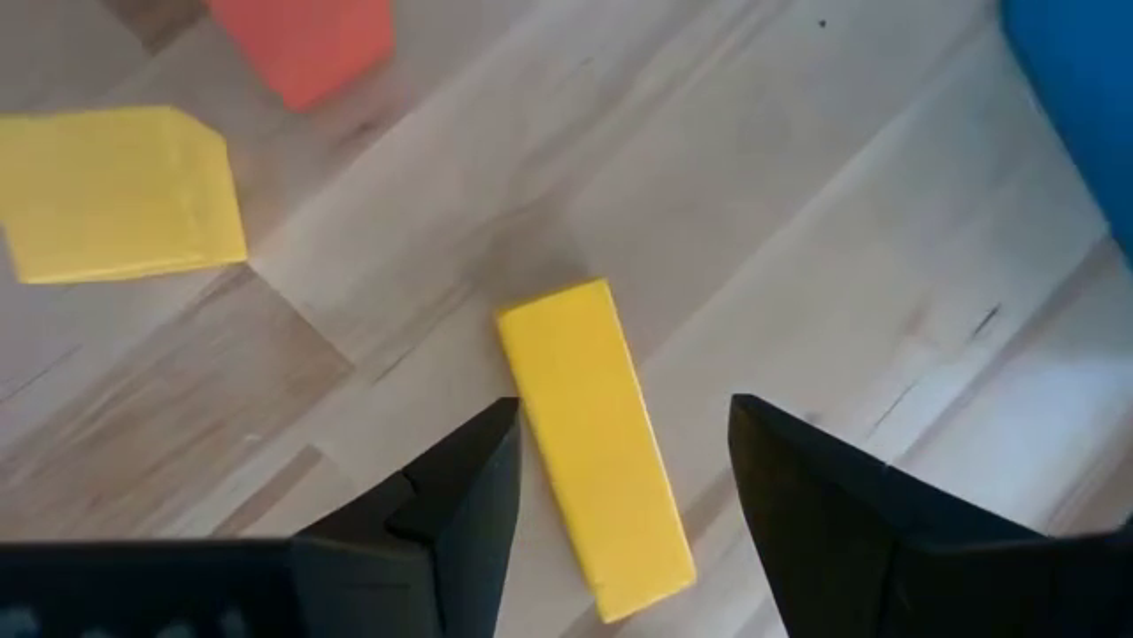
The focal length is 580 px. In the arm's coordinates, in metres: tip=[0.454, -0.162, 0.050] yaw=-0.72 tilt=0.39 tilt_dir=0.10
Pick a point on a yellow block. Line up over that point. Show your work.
Yellow block: at (563, 342)
Spot straight below the gripper: (577, 381)
Offset right in the image ≈ -0.004 m
Offset up in the image ≈ 0.010 m
Image right, in the arm's axes = (cos(yaw), sin(yaw)) = (cos(-0.72), sin(-0.72)) = (0.752, -0.659)
Image up, in the arm's axes = (-sin(yaw), cos(yaw)) = (0.659, 0.752)
Move = offset right × image right + offset up × image up = -0.004 × (0.752, -0.659) + 0.010 × (0.659, 0.752) = (0.004, 0.010) m
New position = tip + move = (0.454, -0.162) + (0.004, 0.010) = (0.458, -0.152) m
Distance to move = √(0.004² + 0.010²) = 0.011 m
Lined up before the move (within 0.02 m)? 0.011 < 0.02, so yes
